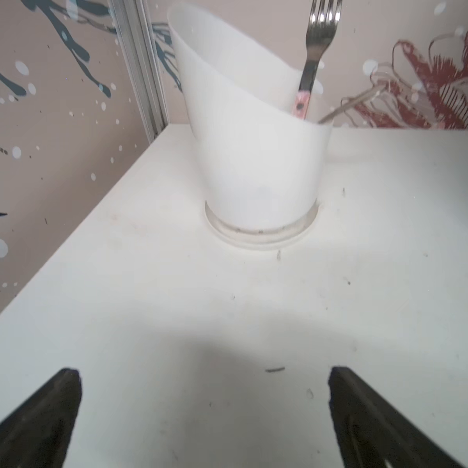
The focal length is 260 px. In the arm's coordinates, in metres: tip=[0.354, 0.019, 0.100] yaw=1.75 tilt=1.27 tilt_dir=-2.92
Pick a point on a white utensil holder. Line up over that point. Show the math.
White utensil holder: at (252, 154)
Spot straight below the gripper: (226, 435)
Offset right in the image ~ 0.035 m
Offset up in the image ~ 0.131 m
Image right, in the arm's axes = (cos(yaw), sin(yaw)) = (cos(1.75), sin(1.75)) = (-0.178, 0.984)
Image up, in the arm's axes = (-sin(yaw), cos(yaw)) = (-0.984, -0.178)
Move = offset right * image right + offset up * image up = 0.035 * (-0.178, 0.984) + 0.131 * (-0.984, -0.178) = (-0.135, 0.011) m
Goal = tip + move = (0.354, 0.019) + (-0.135, 0.011) = (0.219, 0.030) m
Distance to move = sqrt((-0.135)**2 + 0.011**2) = 0.135 m
Already lined up (within 0.02 m)? 0.135 >= 0.02, so no
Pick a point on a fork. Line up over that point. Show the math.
Fork: at (316, 45)
Spot straight below the gripper: (226, 435)
Offset right in the image ~ 0.105 m
Offset up in the image ~ 0.239 m
Image right, in the arm's axes = (cos(yaw), sin(yaw)) = (cos(1.75), sin(1.75)) = (-0.178, 0.984)
Image up, in the arm's axes = (-sin(yaw), cos(yaw)) = (-0.984, -0.178)
Move = offset right * image right + offset up * image up = 0.105 * (-0.178, 0.984) + 0.239 * (-0.984, -0.178) = (-0.254, 0.061) m
Goal = tip + move = (0.354, 0.019) + (-0.254, 0.061) = (0.100, 0.080) m
Distance to move = sqrt((-0.254)**2 + 0.061**2) = 0.261 m
Already lined up (within 0.02 m)? 0.261 >= 0.02, so no
